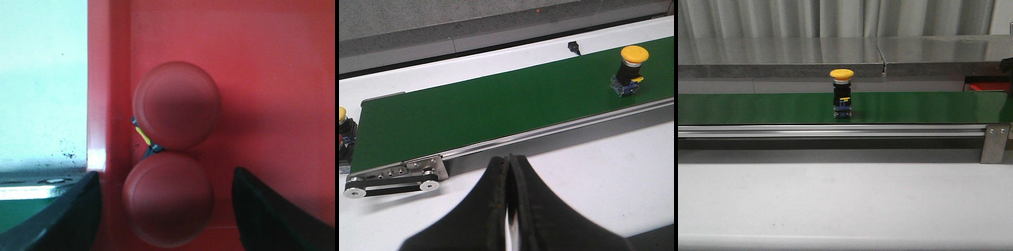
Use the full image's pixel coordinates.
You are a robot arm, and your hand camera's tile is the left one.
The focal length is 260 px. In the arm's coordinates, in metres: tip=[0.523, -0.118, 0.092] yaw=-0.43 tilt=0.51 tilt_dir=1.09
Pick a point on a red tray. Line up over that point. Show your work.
Red tray: at (272, 78)
Going straight down, the gripper lands at: (172, 190)
Error right in the image ≈ 0.078 m
Error up in the image ≈ 0.071 m
Image right, in the arm's axes = (cos(yaw), sin(yaw)) = (cos(-0.43), sin(-0.43)) = (0.909, -0.417)
Image up, in the arm's axes = (-sin(yaw), cos(yaw)) = (0.417, 0.909)
Move = error right × image right + error up × image up = 0.078 × (0.909, -0.417) + 0.071 × (0.417, 0.909) = (0.101, 0.032) m
Target = tip + move = (0.523, -0.118) + (0.101, 0.032) = (0.624, -0.086) m
Length of the move = √(0.101² + 0.032²) = 0.106 m
Lined up to begin with (within 0.02 m)? 0.106 ≥ 0.02, so no
